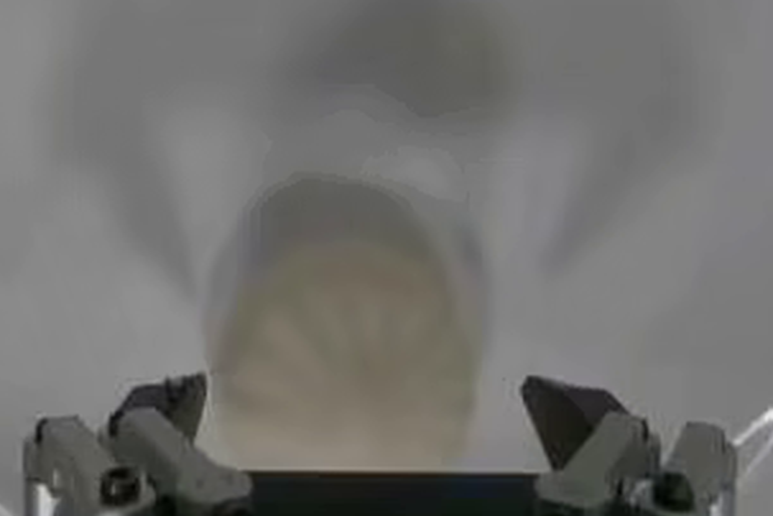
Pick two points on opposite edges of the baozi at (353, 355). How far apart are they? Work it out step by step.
Actual span: about 8.3 cm
Endpoints: (215, 355), (475, 355)
Span in pixels = 475 - 215 = 260 px
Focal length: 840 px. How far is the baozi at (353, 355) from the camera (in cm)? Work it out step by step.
Depth = focal length * actual span / span in pixels = 840 * 8.3 / 260 = 26.8 cm
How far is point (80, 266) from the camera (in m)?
0.246
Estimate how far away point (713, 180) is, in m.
0.265
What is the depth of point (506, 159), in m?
0.263
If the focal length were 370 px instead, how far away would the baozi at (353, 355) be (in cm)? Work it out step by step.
Depth = focal length * actual span / span in pixels = 370 * 8.3 / 260 = 11.8 cm
